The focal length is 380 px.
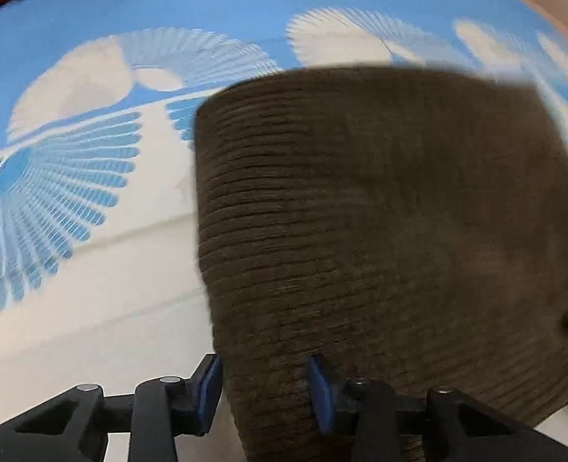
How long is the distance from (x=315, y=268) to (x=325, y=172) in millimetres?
52

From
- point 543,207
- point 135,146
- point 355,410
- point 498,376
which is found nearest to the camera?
point 355,410

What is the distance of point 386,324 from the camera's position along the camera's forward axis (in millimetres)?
163

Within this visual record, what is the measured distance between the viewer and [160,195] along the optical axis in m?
0.26

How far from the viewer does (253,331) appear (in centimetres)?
15.1

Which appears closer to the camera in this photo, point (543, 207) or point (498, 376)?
point (498, 376)

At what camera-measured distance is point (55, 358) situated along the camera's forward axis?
0.604ft

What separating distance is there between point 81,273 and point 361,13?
49.3 cm

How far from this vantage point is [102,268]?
222 millimetres

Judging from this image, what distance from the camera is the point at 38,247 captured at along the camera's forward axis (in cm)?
22.1

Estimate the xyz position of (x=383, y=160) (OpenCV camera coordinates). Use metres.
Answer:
(0.054, -0.040, 0.203)

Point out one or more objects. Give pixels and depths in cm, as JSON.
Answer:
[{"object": "pants", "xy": [389, 237], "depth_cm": 18.4}]

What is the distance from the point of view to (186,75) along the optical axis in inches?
13.43

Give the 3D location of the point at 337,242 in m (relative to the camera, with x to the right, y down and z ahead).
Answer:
(0.024, 0.005, 0.172)

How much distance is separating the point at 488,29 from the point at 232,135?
0.65 m

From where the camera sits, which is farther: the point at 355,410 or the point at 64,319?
the point at 64,319

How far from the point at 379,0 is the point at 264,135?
499 mm

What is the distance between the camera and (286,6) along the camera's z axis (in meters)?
0.46
